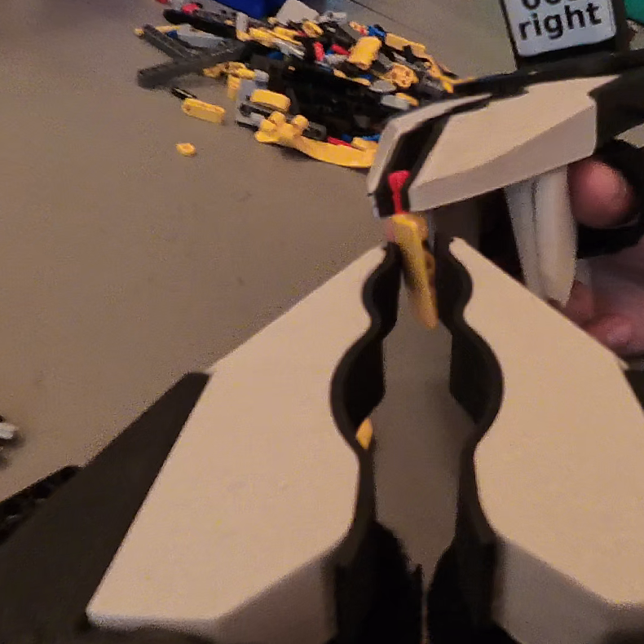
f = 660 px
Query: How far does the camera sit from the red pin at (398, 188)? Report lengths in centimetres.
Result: The red pin at (398, 188) sits about 13.9 centimeters away.
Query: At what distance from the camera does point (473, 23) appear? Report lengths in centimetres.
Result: Estimated at 80.4 centimeters.
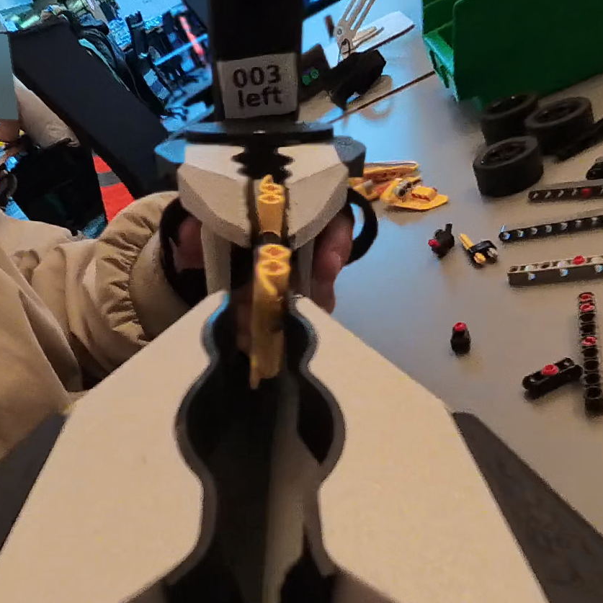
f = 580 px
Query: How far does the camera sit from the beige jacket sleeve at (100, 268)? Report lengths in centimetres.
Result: The beige jacket sleeve at (100, 268) sits about 37.8 centimeters away.
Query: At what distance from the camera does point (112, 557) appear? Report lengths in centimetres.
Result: Estimated at 6.7 centimeters.
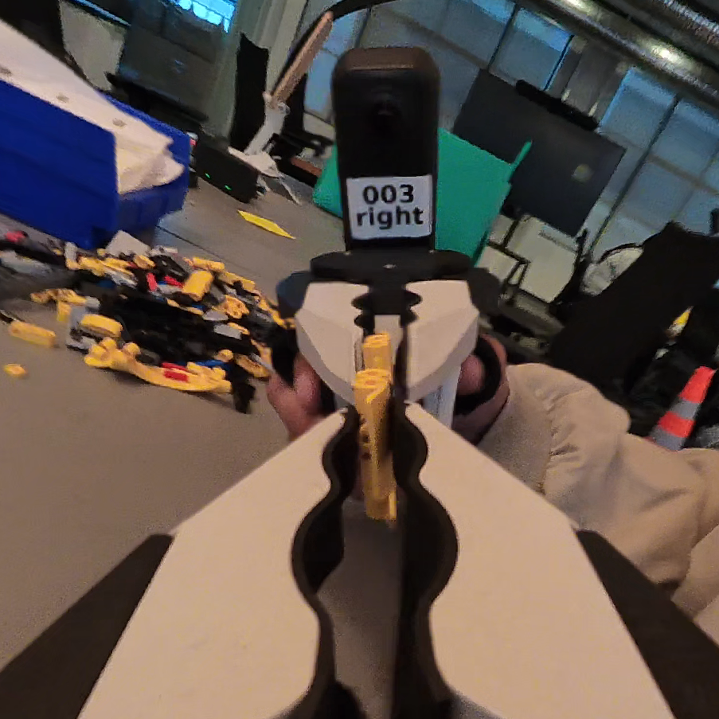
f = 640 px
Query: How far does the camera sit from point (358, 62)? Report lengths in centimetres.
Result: Point (358, 62) sits about 28.6 centimeters away.
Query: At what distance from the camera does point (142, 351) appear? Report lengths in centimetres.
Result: Estimated at 42.2 centimeters.
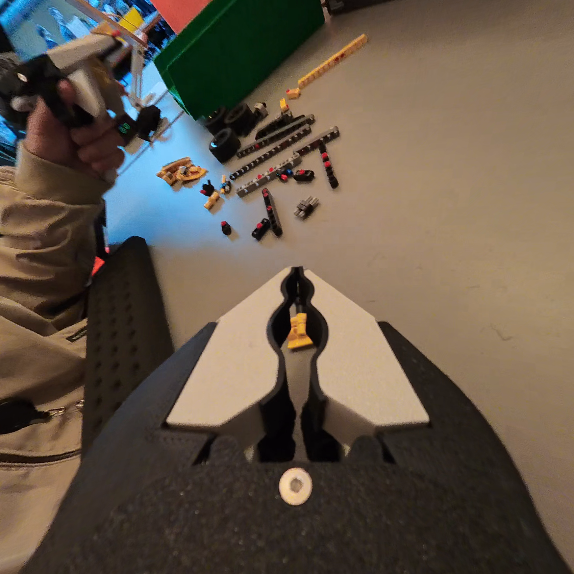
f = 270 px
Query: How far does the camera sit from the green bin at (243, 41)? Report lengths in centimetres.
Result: The green bin at (243, 41) sits about 45.5 centimeters away.
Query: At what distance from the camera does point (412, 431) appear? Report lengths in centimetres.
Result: Estimated at 5.9 centimeters.
